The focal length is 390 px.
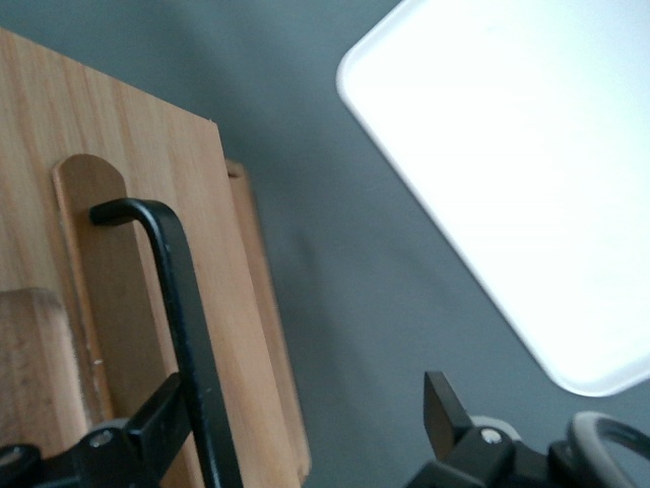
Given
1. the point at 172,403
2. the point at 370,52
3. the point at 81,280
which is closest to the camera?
the point at 172,403

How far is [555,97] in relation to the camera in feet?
1.069

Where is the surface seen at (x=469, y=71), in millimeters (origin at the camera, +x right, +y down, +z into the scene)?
(125, -154, 346)

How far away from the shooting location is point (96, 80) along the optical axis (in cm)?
19.4

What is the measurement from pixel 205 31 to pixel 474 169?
32.4cm

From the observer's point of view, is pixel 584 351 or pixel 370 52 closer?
pixel 584 351

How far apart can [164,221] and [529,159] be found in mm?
310

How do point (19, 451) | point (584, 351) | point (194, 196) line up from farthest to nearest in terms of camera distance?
1. point (584, 351)
2. point (194, 196)
3. point (19, 451)

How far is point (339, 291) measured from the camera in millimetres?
399

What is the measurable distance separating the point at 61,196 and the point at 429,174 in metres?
0.291

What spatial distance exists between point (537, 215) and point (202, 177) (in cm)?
27.5

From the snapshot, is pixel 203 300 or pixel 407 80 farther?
pixel 407 80

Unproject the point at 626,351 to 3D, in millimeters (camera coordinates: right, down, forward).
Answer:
(246, 89, 322)

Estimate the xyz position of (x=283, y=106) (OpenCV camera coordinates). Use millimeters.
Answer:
(-47, -143, 405)

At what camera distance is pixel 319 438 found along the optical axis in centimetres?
41.6

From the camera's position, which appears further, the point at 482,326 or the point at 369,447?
the point at 369,447

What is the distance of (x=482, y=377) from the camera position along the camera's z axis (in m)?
0.360

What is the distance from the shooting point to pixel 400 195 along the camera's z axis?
0.374 metres

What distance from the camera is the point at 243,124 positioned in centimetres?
42.0

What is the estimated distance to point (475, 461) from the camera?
86 mm

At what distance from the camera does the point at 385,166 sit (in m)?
0.376

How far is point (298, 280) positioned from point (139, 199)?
0.276m

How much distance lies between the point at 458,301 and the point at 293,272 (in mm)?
168
